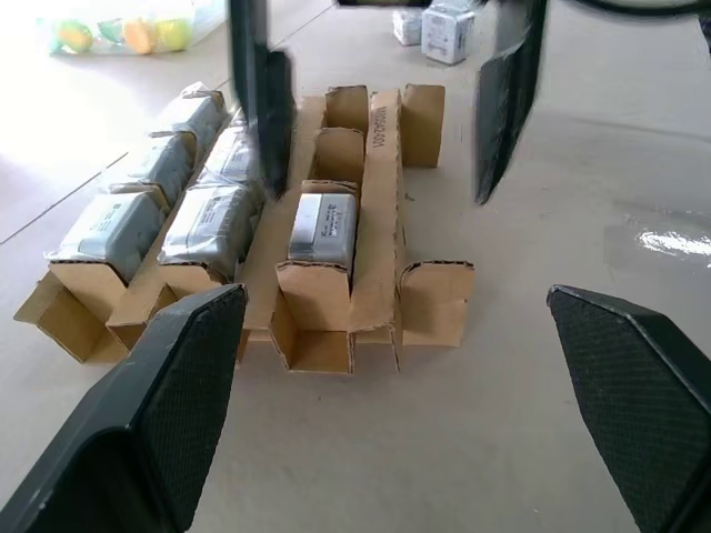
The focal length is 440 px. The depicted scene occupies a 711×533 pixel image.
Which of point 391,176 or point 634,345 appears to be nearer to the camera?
point 634,345

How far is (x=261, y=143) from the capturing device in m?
0.136

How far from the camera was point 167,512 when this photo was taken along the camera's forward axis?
0.064 meters

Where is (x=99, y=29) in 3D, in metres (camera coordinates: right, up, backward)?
(-0.246, 0.231, -0.414)

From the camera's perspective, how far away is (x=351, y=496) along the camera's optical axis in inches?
5.63

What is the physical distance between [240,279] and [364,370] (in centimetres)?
6.1

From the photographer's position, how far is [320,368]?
0.169 metres

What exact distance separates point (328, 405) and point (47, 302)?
11.3cm

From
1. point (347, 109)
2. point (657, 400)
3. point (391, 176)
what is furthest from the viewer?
point (347, 109)

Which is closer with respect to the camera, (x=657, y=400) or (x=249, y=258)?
(x=657, y=400)

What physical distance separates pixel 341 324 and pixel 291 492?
0.062 meters

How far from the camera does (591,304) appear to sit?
85 mm

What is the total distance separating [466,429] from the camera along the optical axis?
0.155 metres

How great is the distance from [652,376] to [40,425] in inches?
7.86

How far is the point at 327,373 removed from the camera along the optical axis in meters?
0.176

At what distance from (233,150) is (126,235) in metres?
0.063

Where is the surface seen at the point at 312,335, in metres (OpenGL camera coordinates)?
(-0.018, -0.027, -0.178)

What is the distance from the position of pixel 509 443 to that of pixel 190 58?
1.442ft

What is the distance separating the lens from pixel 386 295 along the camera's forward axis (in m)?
0.153

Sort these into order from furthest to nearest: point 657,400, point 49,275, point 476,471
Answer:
point 49,275, point 476,471, point 657,400

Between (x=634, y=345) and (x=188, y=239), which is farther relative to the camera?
(x=188, y=239)

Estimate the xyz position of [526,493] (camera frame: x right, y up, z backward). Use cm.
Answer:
(5.2, -6.9, -13.4)

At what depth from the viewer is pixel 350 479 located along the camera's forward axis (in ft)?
0.482
